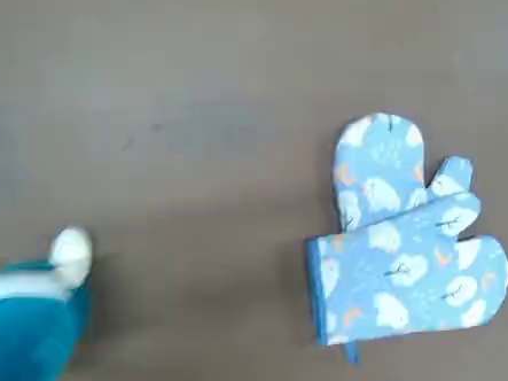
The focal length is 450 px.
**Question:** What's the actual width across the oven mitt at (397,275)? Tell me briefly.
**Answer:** 14.3 cm

